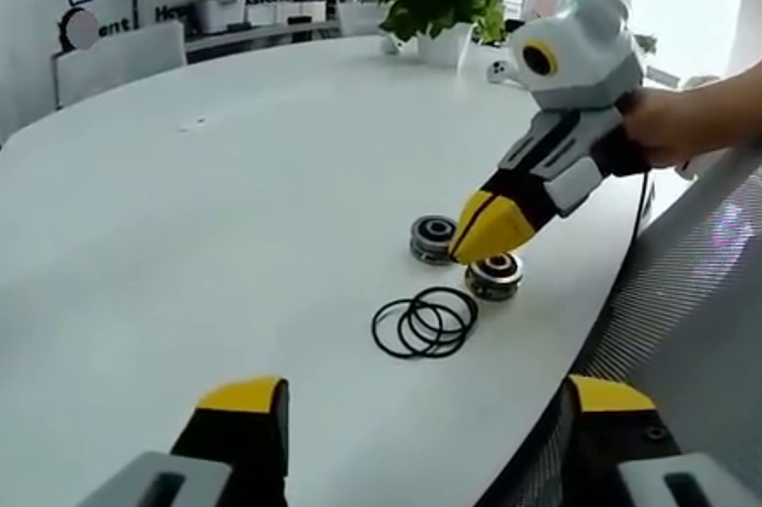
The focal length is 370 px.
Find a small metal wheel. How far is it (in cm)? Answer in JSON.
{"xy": [492, 278], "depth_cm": 25.4}
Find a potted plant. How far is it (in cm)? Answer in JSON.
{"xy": [438, 2], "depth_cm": 79.1}
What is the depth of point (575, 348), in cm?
22.9
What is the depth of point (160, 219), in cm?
28.1
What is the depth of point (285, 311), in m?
0.226
